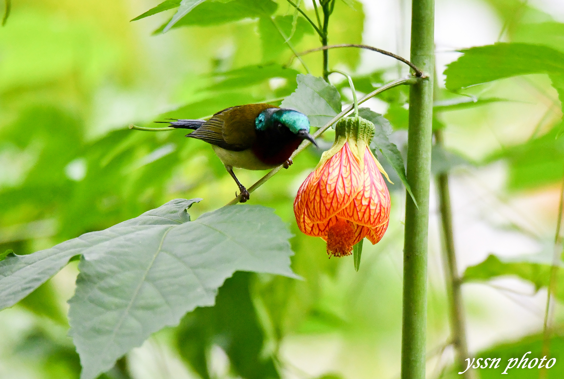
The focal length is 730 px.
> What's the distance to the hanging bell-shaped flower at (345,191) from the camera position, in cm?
38.8 cm
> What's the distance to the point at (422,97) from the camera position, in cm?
38.0 cm
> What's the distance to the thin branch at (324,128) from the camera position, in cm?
38.1 cm
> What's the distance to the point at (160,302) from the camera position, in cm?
32.8 cm
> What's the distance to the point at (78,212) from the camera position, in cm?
55.0 cm
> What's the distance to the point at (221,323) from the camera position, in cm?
56.0 cm
